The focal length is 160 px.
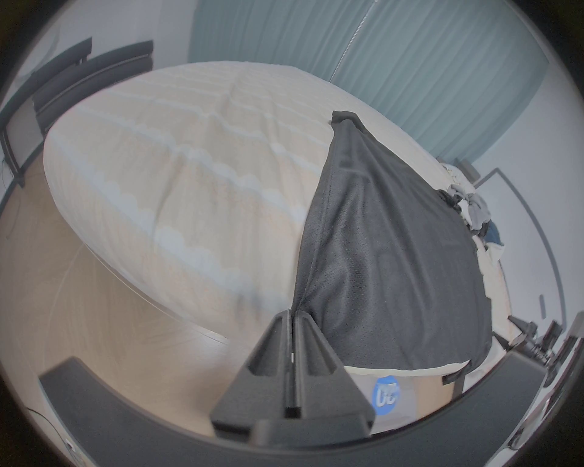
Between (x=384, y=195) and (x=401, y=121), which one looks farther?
(x=401, y=121)

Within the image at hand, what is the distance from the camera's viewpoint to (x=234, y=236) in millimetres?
106

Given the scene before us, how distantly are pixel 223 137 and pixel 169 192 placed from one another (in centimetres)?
9.0

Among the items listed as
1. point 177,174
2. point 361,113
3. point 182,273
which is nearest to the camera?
point 182,273

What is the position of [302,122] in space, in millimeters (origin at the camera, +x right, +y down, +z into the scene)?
(20, -192, 240)

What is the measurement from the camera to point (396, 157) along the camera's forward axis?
31.2 cm

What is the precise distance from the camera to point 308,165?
17.7cm

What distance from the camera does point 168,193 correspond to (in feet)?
0.333

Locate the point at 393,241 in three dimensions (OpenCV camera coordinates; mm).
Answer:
(113, 10, 157)

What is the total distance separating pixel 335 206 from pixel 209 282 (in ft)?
0.408

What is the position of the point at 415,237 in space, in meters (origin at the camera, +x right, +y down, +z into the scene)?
(0.167, 0.006, 0.179)

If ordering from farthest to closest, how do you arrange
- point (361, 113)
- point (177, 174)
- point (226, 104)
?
point (361, 113) → point (226, 104) → point (177, 174)

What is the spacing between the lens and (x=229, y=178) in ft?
0.420

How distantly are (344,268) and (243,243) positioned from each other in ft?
0.256

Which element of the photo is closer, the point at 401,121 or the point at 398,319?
the point at 398,319

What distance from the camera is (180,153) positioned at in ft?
0.398

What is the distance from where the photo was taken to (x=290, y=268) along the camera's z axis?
10.8 centimetres

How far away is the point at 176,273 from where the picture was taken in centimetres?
8.9

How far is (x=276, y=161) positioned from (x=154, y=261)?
0.144 meters

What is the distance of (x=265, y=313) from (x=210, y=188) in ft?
0.339

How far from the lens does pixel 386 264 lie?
0.140m

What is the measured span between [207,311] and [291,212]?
99 mm

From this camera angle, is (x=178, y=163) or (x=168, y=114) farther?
(x=168, y=114)
